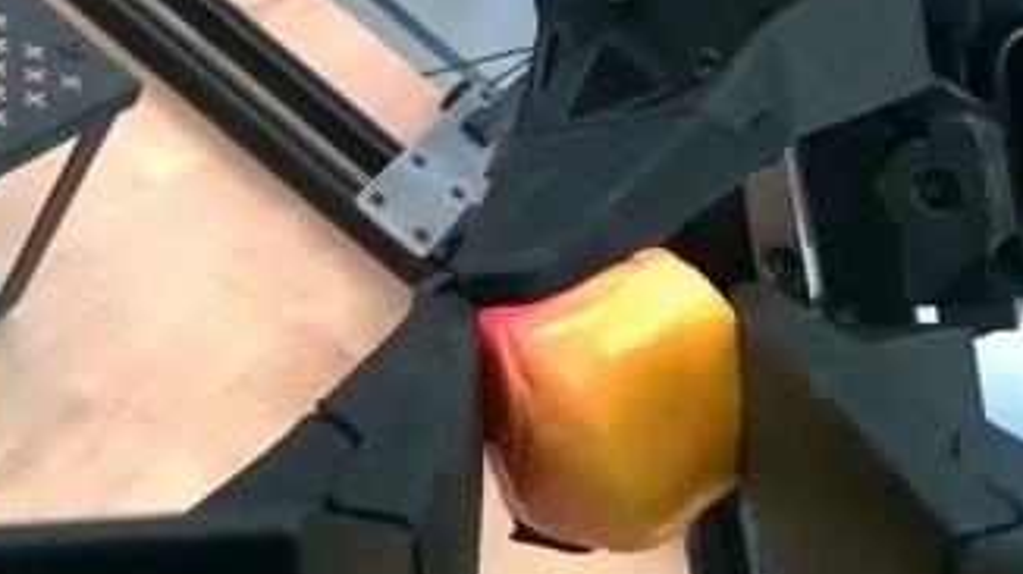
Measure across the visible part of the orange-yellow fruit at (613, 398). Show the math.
True size ~ 2.6 cm
Endpoints: (604, 271), (625, 549)
Size in the image = sqrt((625 - 604)**2 + (549 - 271)**2) = 279 px
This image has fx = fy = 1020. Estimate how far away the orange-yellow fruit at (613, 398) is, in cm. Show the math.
Depth = focal length * true size / size in the image = 1020 * 2.6 / 279 = 9.5 cm
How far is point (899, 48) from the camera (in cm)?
14.3
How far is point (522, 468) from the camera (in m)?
0.095
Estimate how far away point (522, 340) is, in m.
0.095
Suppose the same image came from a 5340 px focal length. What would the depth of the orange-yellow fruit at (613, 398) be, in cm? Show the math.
Depth = focal length * true size / size in the image = 5340 * 2.6 / 279 = 49.8 cm
